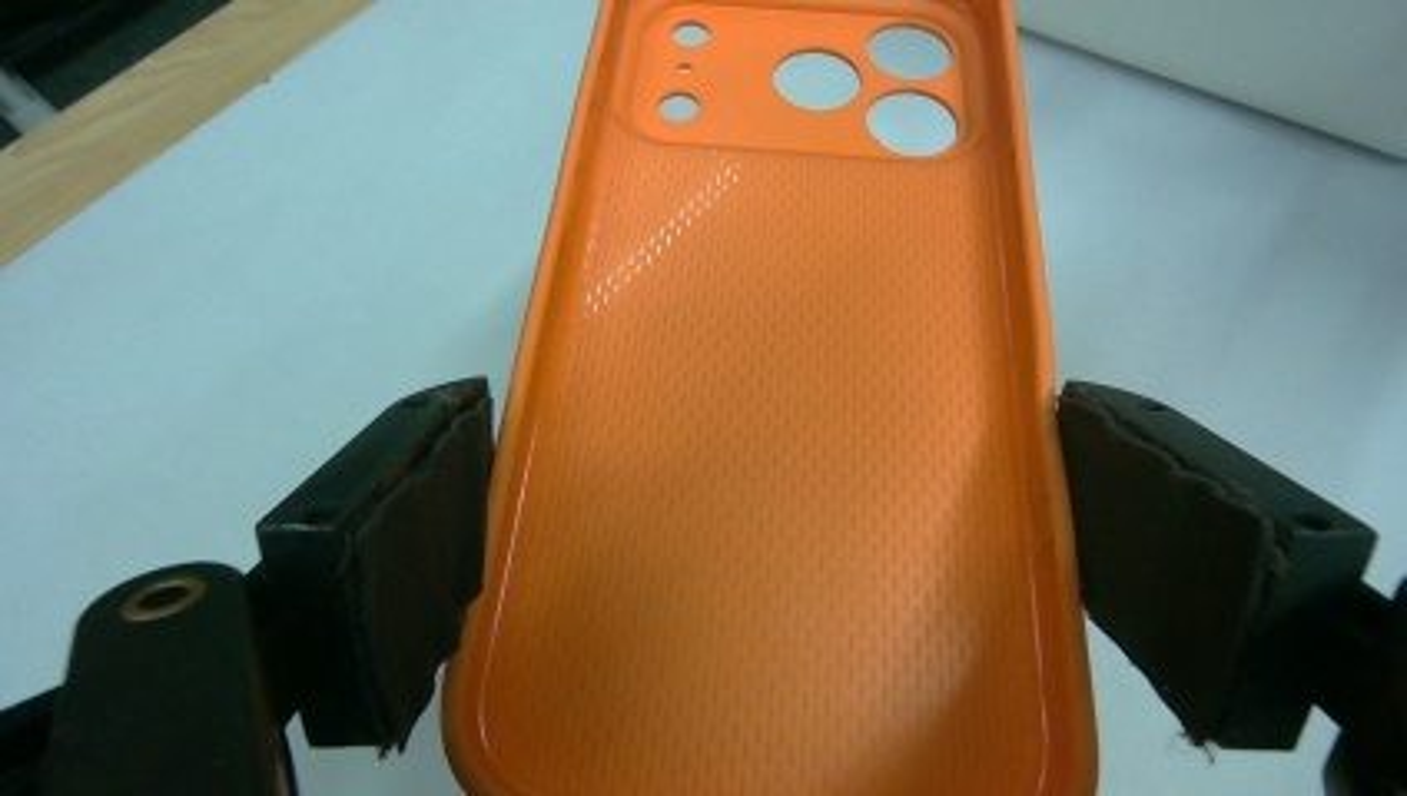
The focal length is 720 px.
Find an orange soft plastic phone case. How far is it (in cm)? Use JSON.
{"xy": [781, 449], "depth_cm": 9.3}
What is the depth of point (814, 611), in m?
0.085
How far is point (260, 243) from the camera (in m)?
0.243
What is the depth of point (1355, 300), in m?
0.202
